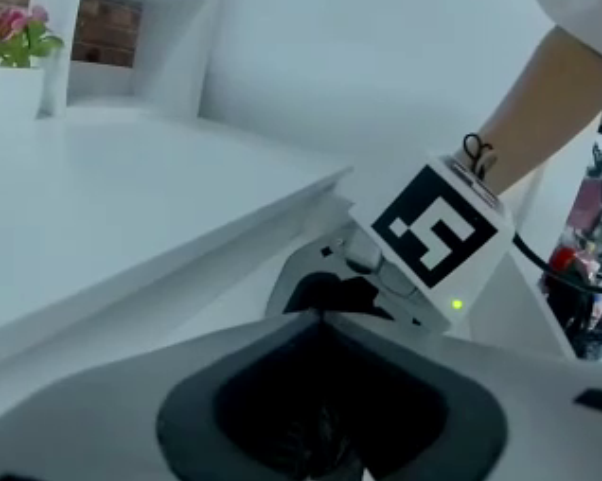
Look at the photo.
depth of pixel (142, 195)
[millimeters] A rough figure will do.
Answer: 197
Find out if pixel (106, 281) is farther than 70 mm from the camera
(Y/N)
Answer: Y.
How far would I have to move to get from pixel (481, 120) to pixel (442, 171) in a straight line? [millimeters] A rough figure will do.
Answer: 501
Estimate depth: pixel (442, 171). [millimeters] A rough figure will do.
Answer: 149
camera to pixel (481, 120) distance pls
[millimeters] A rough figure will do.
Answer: 495
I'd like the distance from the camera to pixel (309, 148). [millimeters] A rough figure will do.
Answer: 689
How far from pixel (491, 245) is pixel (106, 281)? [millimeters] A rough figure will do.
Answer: 190
